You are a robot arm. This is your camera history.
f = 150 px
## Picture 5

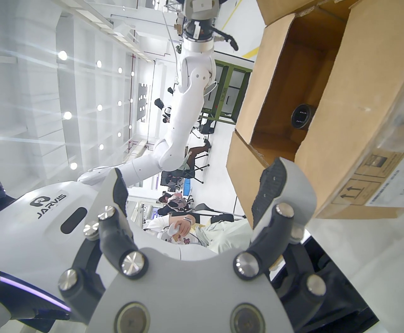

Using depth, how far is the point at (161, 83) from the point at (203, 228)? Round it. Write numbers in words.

Six hundred thirty-seven centimetres

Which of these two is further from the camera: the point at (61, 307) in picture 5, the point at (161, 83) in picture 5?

The point at (161, 83) in picture 5

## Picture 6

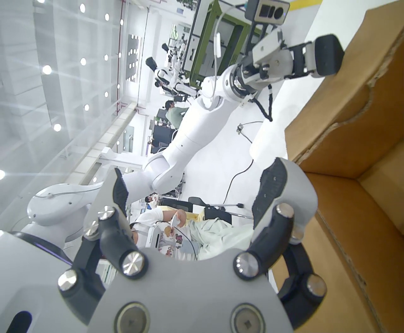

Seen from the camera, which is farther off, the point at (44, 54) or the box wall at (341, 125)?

The point at (44, 54)

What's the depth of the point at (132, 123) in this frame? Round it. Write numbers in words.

Six hundred four centimetres

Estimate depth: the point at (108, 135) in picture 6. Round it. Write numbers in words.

Five hundred sixty-nine centimetres

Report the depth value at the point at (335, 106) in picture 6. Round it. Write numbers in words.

Seventeen centimetres

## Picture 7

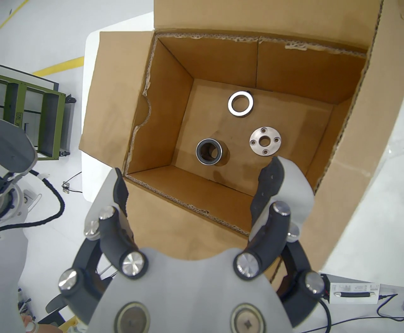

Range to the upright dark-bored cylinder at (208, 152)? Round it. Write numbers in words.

Thirty-one centimetres

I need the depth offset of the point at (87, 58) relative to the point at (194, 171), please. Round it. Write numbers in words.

Eleven centimetres

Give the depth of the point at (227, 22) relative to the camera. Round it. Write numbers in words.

Sixteen centimetres

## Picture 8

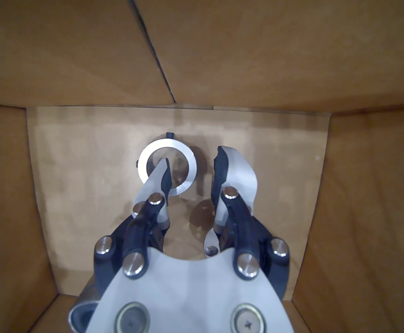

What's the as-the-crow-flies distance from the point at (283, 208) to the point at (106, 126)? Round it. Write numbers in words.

Nineteen centimetres

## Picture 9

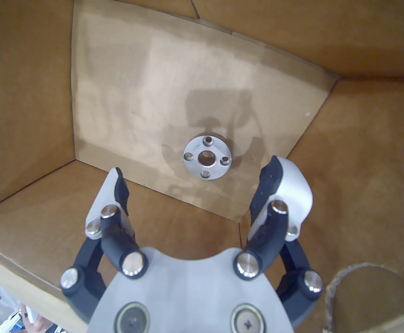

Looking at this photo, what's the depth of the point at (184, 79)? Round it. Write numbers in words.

Sixteen centimetres

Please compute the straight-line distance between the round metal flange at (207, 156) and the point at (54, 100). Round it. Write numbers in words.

Twenty centimetres

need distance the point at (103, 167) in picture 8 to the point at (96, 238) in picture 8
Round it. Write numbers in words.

Eight centimetres

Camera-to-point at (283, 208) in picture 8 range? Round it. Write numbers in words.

Fifteen centimetres

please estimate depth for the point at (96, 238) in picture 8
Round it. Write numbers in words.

Fifteen centimetres

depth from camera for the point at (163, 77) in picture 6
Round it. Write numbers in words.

Two hundred ninety-seven centimetres

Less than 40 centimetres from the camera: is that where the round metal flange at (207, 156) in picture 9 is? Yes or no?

Yes

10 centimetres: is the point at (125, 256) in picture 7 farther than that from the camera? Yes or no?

No

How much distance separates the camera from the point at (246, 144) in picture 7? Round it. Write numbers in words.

Thirty-two centimetres

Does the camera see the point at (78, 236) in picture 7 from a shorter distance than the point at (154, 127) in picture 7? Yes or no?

No

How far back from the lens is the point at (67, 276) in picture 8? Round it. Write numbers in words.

Sixteen centimetres

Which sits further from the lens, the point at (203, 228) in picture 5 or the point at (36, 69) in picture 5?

The point at (36, 69) in picture 5

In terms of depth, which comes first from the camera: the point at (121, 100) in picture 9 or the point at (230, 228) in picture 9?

The point at (121, 100) in picture 9

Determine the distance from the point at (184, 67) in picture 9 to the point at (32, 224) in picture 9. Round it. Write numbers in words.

Twenty-three centimetres

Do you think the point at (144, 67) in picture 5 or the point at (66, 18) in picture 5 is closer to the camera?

The point at (66, 18) in picture 5

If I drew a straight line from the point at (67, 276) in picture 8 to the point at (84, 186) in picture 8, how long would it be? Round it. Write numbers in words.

Twelve centimetres

